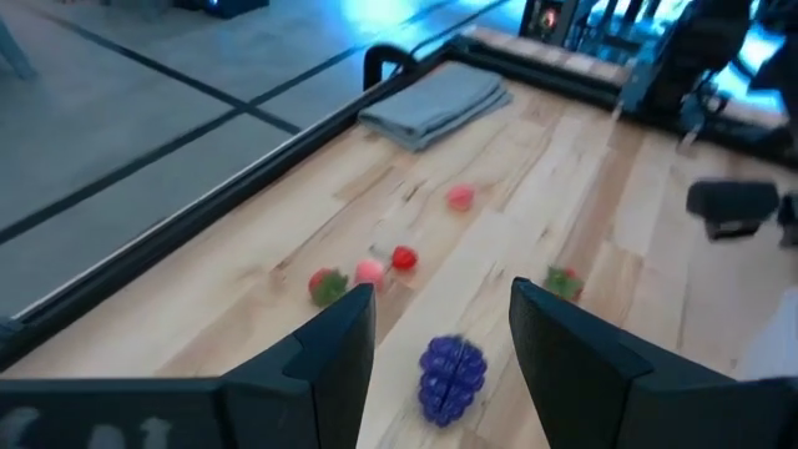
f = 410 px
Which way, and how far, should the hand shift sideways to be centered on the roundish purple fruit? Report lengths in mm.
25 millimetres to the right, roughly.

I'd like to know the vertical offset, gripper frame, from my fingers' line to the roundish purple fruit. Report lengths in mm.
Approximately 133 millimetres down.

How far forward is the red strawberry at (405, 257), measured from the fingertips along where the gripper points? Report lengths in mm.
261 millimetres ahead.

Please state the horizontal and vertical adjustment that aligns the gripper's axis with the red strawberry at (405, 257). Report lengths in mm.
Move 8 millimetres to the left and 104 millimetres down.

